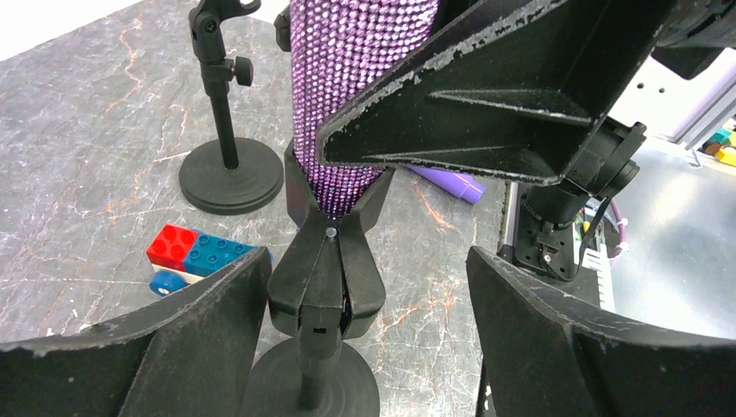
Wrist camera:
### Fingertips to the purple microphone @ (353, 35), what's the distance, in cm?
8.4

